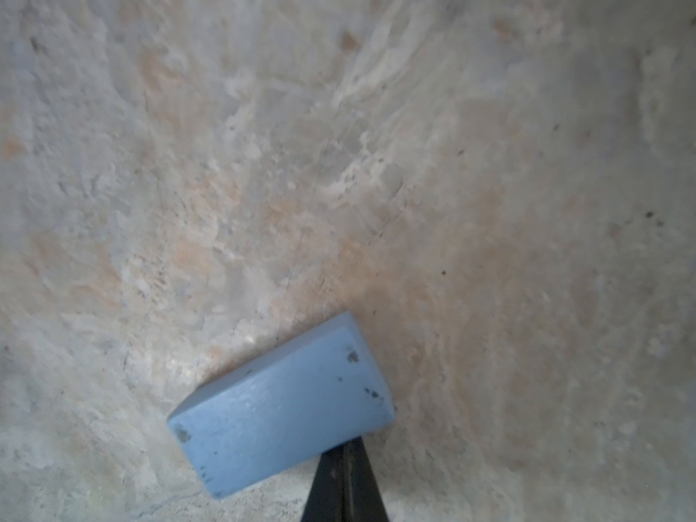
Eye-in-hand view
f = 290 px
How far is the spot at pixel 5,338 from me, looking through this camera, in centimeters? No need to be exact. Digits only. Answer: 10
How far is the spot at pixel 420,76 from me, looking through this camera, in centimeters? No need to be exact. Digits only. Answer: 8
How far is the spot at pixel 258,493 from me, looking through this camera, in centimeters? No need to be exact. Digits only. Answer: 10
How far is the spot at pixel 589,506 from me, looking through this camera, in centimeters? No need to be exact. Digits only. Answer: 9
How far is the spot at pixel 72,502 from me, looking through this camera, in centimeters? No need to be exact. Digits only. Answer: 10
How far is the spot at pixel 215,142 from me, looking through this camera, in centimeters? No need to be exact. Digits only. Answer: 9
